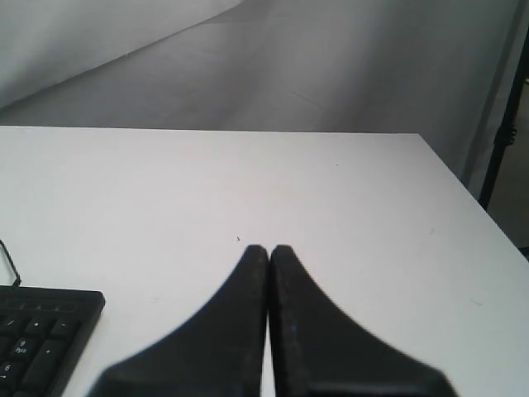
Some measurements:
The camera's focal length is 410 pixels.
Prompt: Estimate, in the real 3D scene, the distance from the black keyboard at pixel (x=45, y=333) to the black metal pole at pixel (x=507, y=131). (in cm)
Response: around 90 cm

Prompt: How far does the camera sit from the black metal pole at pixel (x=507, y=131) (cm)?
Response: around 86 cm

